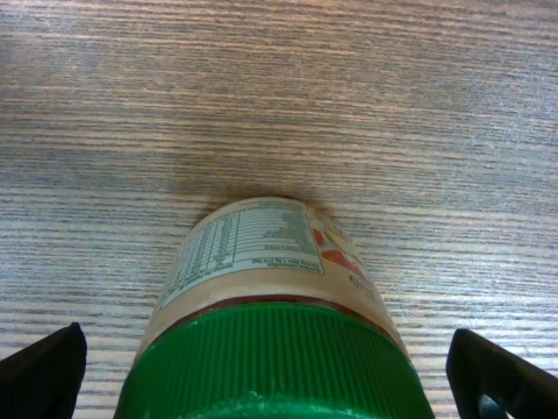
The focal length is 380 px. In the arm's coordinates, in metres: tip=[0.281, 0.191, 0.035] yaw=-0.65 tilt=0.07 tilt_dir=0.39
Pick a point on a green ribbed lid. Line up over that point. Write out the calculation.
Green ribbed lid: at (276, 361)
Going straight down, the gripper lands at: (261, 257)
Error right in the picture ~ 0.001 m
Error up in the picture ~ 0.023 m (measured parallel to the ground, though from here the point appears below the landing spot)
Picture right, in the arm's axes = (cos(yaw), sin(yaw)) = (cos(-0.65), sin(-0.65)) = (0.796, -0.605)
Picture up, in the arm's axes = (-sin(yaw), cos(yaw)) = (0.605, 0.796)
Move = error right * picture right + error up * picture up = 0.001 * (0.796, -0.605) + 0.023 * (0.605, 0.796) = (0.015, 0.018) m
Goal = tip + move = (0.281, 0.191) + (0.015, 0.018) = (0.296, 0.209) m
Length of the move = sqrt(0.015**2 + 0.018**2) = 0.023 m
Lined up before the move (within 0.02 m)? 0.023 >= 0.02, so no
